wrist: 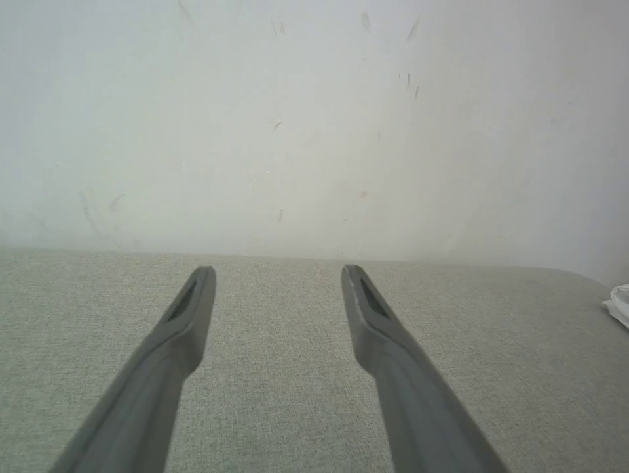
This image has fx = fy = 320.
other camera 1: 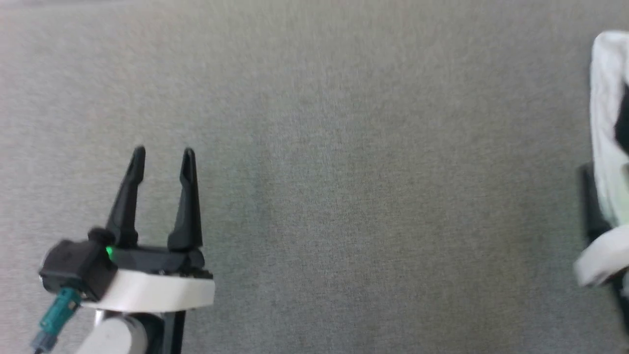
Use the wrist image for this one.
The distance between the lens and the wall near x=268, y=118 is 0.405 m.
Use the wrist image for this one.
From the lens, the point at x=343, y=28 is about 0.370 m away.
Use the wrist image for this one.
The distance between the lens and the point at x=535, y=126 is 0.518 m.
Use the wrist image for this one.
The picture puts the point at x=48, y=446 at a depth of 0.151 m.
